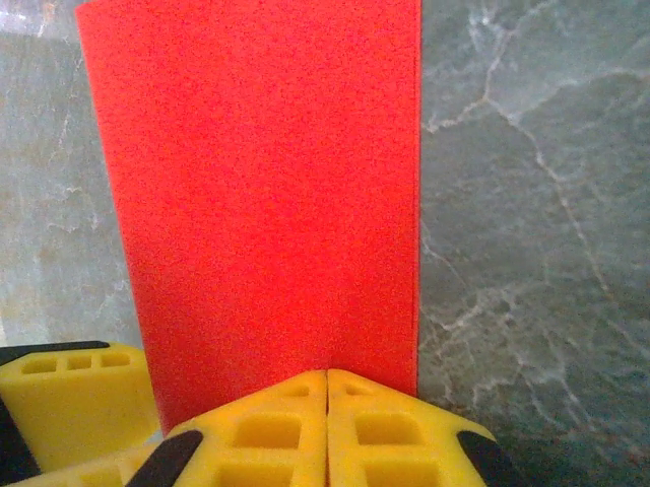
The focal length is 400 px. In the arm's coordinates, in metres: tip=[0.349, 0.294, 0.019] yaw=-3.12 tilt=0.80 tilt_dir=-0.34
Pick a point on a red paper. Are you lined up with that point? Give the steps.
Red paper: at (260, 121)
Going straight down, the gripper lands at: (334, 387)
Offset right in the picture ≈ -0.021 m
Offset up in the picture ≈ 0.062 m
Picture right, in the arm's axes = (cos(yaw), sin(yaw)) = (cos(-3.12), sin(-3.12)) = (-1.000, -0.022)
Picture up, in the arm's axes = (-sin(yaw), cos(yaw)) = (0.022, -1.000)
Move = offset right * picture right + offset up * picture up = -0.021 * (-1.000, -0.022) + 0.062 * (0.022, -1.000) = (0.022, -0.062) m
Goal = tip + move = (0.349, 0.294) + (0.022, -0.062) = (0.371, 0.232) m
Distance to move = sqrt(0.022^2 + (-0.062)^2) = 0.066 m
Lined up (within 0.02 m)? 0.066 >= 0.02, so no
